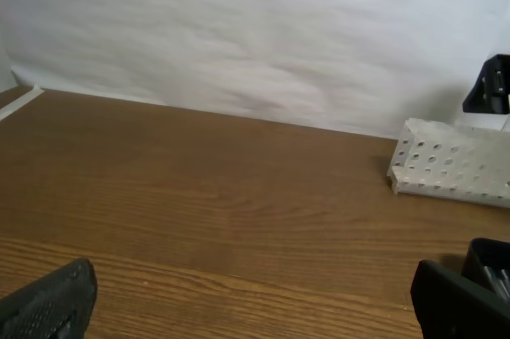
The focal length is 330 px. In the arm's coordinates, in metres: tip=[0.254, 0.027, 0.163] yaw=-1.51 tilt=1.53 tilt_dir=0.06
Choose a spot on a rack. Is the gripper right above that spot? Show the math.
Rack: at (468, 164)
Where the gripper would land: below the image
Gap right in the image ≈ 0.279 m
Gap up in the image ≈ 0.325 m
Image right, in the arm's axes = (cos(yaw), sin(yaw)) = (cos(-1.51), sin(-1.51)) = (0.061, -0.998)
Image up, in the arm's axes = (-sin(yaw), cos(yaw)) = (0.998, 0.061)
Move = gap right × image right + gap up × image up = 0.279 × (0.061, -0.998) + 0.325 × (0.998, 0.061) = (0.341, -0.259) m
Target = tip + move = (0.254, 0.027) + (0.341, -0.259) = (0.595, -0.232) m
Length of the move = √(0.341² + (-0.259)²) = 0.428 m
Lined up (within 0.02 m)? 0.428 ≥ 0.02, so no
